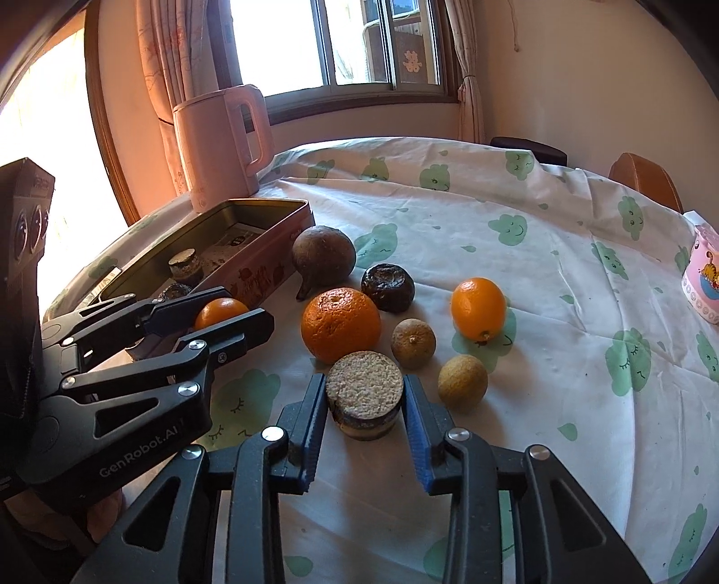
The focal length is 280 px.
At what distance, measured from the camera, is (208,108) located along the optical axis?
0.993 feet

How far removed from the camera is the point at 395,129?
4.849 feet

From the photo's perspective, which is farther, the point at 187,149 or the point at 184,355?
the point at 187,149

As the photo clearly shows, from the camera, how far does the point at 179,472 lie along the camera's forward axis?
0.052 meters

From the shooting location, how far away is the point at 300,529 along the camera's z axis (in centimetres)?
9.4

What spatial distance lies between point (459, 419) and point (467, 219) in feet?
0.743

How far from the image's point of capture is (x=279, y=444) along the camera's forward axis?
71mm

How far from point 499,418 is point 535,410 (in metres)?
0.023

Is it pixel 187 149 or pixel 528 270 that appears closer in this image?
pixel 528 270

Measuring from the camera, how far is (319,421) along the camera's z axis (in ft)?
0.296

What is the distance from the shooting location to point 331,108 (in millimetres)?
1144

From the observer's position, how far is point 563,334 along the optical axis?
153 millimetres

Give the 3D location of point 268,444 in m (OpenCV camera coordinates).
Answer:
(-0.027, 0.039, 0.070)

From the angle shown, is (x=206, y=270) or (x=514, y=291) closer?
(x=514, y=291)

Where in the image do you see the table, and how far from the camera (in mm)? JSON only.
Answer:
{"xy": [562, 279], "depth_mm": 194}

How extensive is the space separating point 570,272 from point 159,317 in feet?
1.026

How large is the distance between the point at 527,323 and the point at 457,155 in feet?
0.914

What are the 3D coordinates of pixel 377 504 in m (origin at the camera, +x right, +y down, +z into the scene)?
(0.007, 0.088, 0.102)
